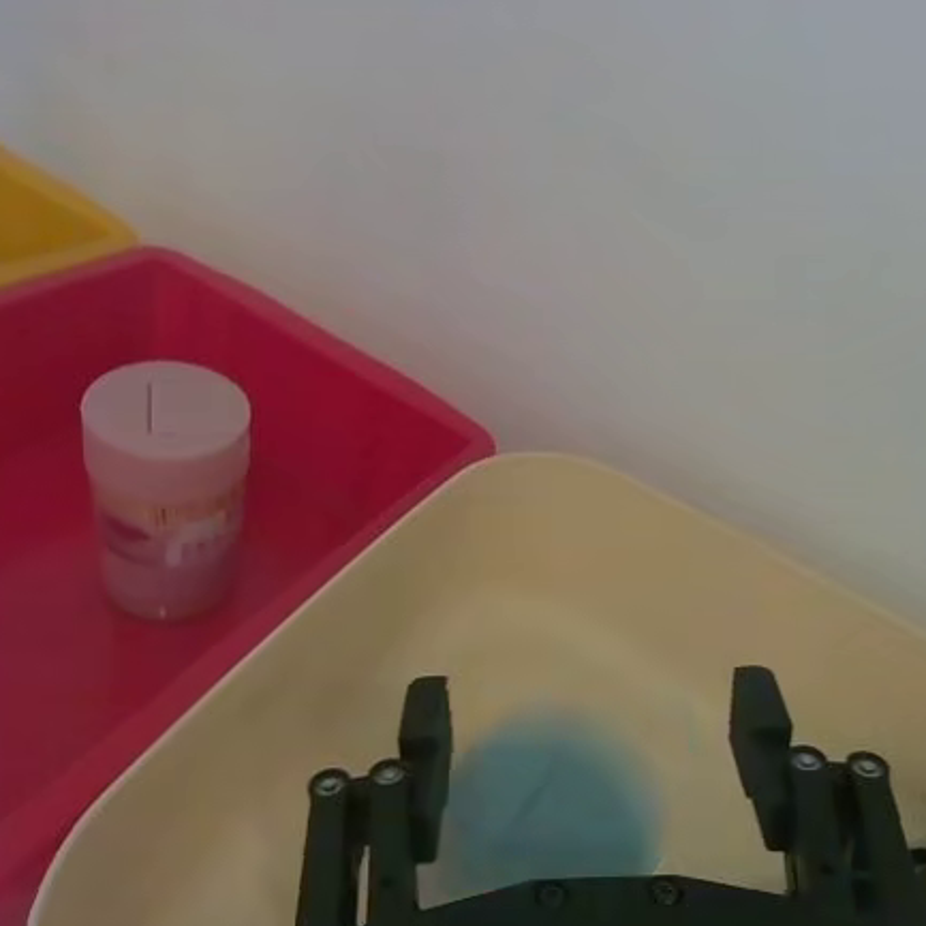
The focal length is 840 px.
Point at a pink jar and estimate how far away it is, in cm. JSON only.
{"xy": [163, 422], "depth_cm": 25.3}
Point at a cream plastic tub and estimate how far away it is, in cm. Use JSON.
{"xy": [544, 582], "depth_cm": 34.0}
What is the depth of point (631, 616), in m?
0.34
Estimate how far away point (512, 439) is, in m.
0.41
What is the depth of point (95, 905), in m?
0.18
